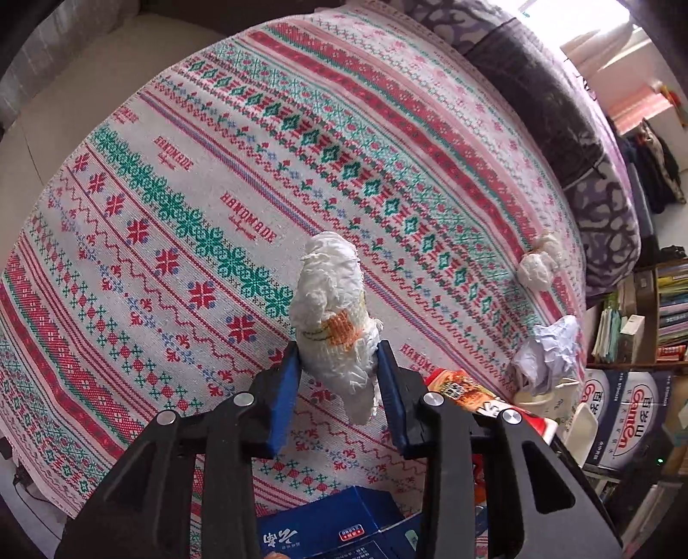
Query: Need the closer of the spot at (550, 332) and the spot at (277, 398) to the camera.
Result: the spot at (277, 398)
Query: Depth reading at the spot at (424, 170)?
Result: 0.176 meters
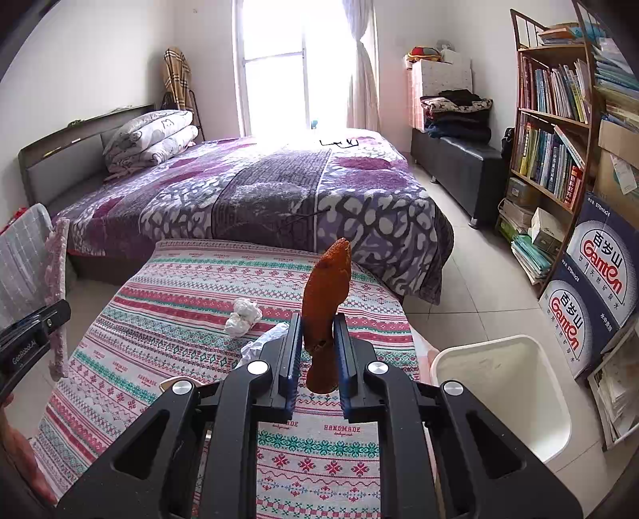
Query: Need the closer of the spot at (380, 59) and the spot at (367, 389) to the camera.
Result: the spot at (367, 389)
Query: Depth reading at the spot at (152, 171)?
Result: 1.139 meters
